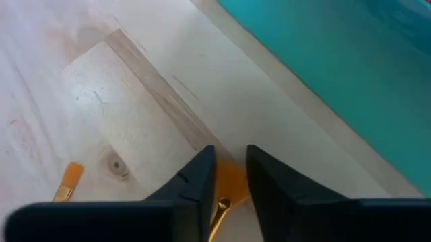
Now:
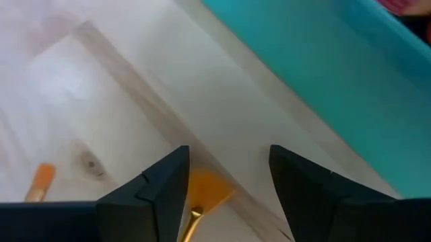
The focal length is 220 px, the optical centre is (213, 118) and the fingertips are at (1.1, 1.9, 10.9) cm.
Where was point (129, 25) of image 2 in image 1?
[158, 29]
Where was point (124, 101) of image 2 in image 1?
[149, 104]
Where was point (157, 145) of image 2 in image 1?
[179, 146]
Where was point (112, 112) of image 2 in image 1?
[138, 114]
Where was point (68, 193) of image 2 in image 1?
[94, 192]
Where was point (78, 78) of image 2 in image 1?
[107, 82]
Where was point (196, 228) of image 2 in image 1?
[222, 221]
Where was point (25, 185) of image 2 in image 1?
[56, 183]
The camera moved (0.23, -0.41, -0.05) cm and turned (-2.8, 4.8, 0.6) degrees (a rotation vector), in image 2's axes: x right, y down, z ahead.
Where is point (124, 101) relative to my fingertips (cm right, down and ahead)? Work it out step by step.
Match in image 1: (149, 104)
Lens distortion: small
Corrected for the turn = (149, 104) rotated by (2.8, -4.8, -0.6) degrees = (128, 93)
Parallax in y = 93 − 101 = -8 px, too small to triangulate
Estimated depth ≈ 11.6 cm
Right of the camera = (x − centre x) × depth / focal length = (124 − 213) × 11.6 / 220 = -4.7 cm
Down from the camera = (y − centre y) × depth / focal length = (101 − 118) × 11.6 / 220 = -0.9 cm
Offset = (right, down, depth) − fingertips = (-4.7, -0.9, 11.6) − (1.1, 1.9, 10.9) = (-5.8, -2.8, 0.7) cm
Between the fingers? no
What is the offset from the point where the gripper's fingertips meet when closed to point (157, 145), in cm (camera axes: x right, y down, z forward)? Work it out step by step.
Match in image 1: (179, 146)
Lens distortion: small
Corrected for the turn = (179, 146) rotated by (2.8, -4.8, -0.6) degrees = (160, 136)
Parallax in y = 136 − 145 = -9 px, too small to triangulate
Estimated depth ≈ 11.3 cm
Right of the camera = (x − centre x) × depth / focal length = (157 − 213) × 11.3 / 220 = -2.9 cm
Down from the camera = (y − centre y) × depth / focal length = (145 − 118) × 11.3 / 220 = 1.4 cm
Offset = (right, down, depth) − fingertips = (-2.9, 1.4, 11.3) − (1.1, 1.9, 10.9) = (-4.0, -0.5, 0.4) cm
Between the fingers? maybe
